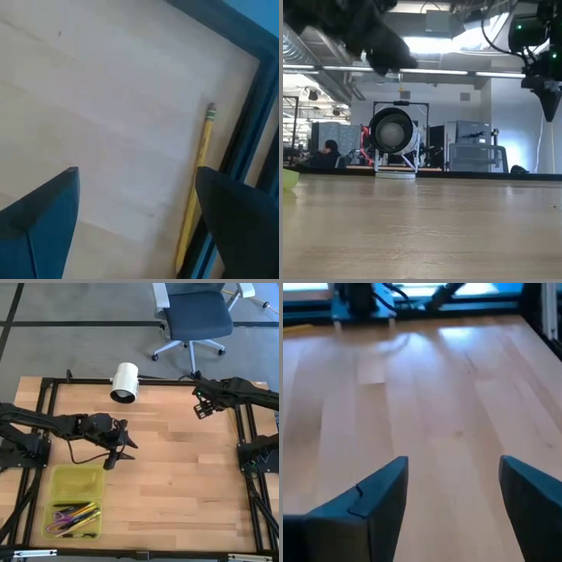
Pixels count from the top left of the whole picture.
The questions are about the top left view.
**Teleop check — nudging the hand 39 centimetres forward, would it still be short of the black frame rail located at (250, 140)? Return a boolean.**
false

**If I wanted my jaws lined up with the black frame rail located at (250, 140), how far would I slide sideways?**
14.2 centimetres to the right

